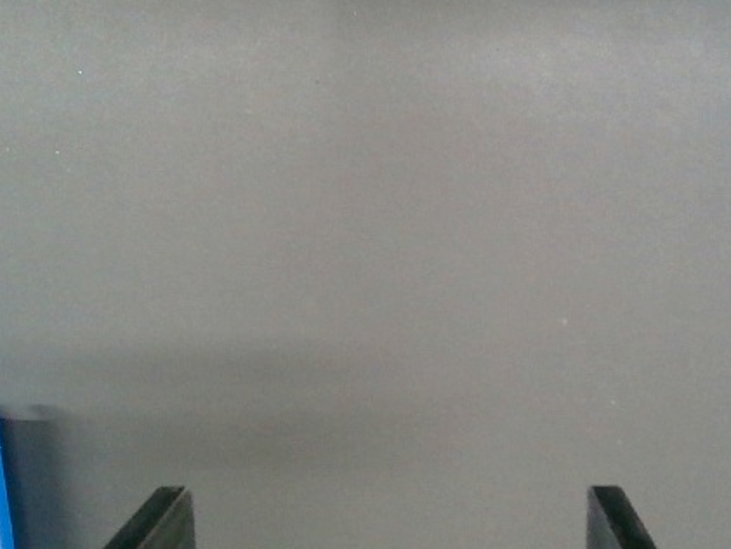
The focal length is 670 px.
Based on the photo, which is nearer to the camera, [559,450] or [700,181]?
[700,181]

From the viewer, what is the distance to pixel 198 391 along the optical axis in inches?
24.02

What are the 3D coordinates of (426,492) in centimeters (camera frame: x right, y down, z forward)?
(5.5, 19.7, 60.5)

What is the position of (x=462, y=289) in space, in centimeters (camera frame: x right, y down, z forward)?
(8.4, 1.3, 57.2)

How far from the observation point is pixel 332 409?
60.1cm

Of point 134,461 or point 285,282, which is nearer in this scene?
point 285,282

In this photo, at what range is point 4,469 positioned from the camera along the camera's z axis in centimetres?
64.0

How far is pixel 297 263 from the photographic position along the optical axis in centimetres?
58.3

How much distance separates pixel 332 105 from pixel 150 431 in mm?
332

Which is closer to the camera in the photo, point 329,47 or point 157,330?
point 329,47

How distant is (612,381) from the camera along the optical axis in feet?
1.877

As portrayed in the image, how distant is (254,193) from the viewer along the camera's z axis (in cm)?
57.7

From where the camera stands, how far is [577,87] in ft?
1.762

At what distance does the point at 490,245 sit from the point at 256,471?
0.960 ft

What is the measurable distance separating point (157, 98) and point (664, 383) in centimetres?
49.6

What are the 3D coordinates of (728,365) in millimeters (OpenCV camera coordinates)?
(316, 80, 560)

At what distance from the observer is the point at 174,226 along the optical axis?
0.588 m

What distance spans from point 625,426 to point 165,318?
16.37 inches

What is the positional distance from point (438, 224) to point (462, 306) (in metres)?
0.073

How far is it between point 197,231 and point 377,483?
274mm

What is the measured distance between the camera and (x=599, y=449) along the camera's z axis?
0.583 meters
